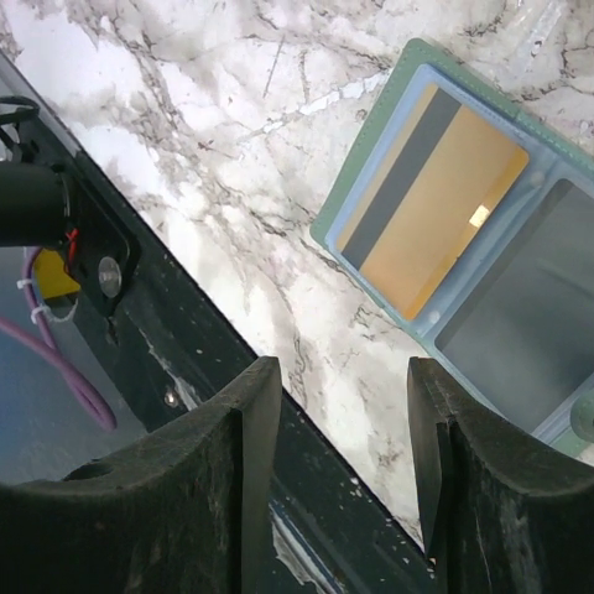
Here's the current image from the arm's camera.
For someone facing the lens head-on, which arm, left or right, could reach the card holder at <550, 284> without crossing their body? left
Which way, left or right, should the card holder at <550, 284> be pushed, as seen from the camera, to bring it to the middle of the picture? left
